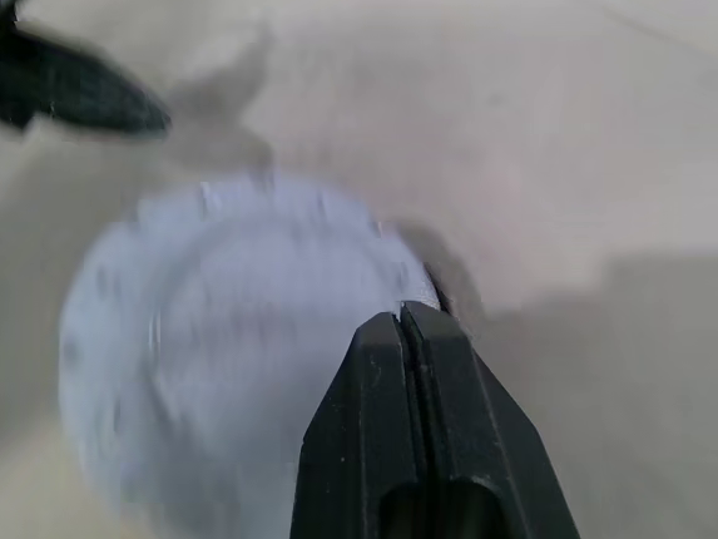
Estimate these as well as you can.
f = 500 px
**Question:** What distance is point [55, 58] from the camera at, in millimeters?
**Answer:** 194 millimeters

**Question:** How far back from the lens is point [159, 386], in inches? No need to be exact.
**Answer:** 4 inches

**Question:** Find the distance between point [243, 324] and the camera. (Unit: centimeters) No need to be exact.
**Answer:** 11 centimeters

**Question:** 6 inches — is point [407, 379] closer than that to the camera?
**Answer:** yes

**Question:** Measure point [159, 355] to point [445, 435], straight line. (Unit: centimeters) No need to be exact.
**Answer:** 7 centimeters

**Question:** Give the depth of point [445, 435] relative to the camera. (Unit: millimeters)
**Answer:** 60 millimeters

